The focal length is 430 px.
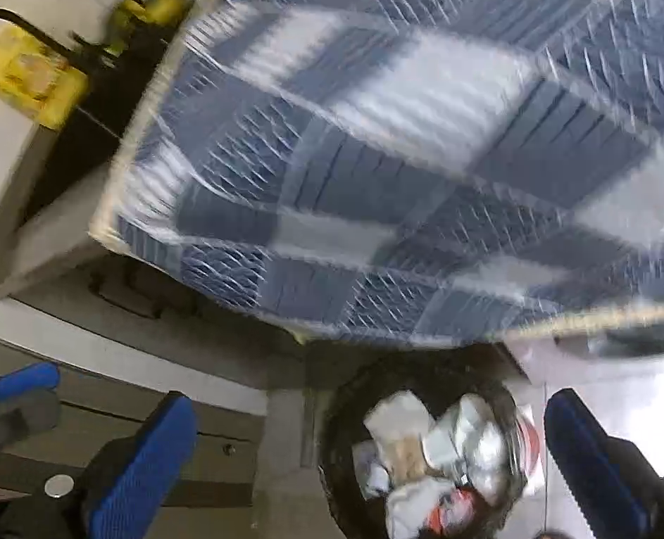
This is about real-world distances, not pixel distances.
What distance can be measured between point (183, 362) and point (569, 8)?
100.4 centimetres

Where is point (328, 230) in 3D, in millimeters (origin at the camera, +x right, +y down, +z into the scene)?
(-2, -26, 284)

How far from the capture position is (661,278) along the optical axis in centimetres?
26.8

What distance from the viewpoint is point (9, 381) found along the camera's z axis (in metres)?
0.21

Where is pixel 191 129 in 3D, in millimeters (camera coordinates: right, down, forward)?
(-105, -104, 297)

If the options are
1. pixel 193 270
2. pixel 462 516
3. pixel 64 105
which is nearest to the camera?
pixel 193 270

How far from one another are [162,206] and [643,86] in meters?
0.29

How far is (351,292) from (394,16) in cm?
21.8

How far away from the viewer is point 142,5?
578 mm

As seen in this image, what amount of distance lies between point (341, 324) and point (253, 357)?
0.87 m

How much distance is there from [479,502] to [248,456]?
84.5 centimetres

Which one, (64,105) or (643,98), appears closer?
(643,98)

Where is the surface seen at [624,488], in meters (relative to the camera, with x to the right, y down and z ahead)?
(0.059, 0.045, 0.065)

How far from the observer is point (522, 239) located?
0.840 feet

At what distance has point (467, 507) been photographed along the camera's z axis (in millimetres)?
438

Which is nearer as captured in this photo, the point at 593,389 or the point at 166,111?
the point at 166,111

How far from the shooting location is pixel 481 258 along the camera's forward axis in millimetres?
296

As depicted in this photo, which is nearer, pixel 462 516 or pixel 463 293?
pixel 463 293

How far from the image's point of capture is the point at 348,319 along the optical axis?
0.38 m

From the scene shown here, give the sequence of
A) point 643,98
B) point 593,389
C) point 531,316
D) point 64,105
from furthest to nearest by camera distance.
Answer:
point 593,389, point 64,105, point 531,316, point 643,98

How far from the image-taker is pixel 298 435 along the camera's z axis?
3.690 ft

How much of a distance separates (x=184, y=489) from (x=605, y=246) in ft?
3.40

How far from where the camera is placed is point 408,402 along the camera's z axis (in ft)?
1.78
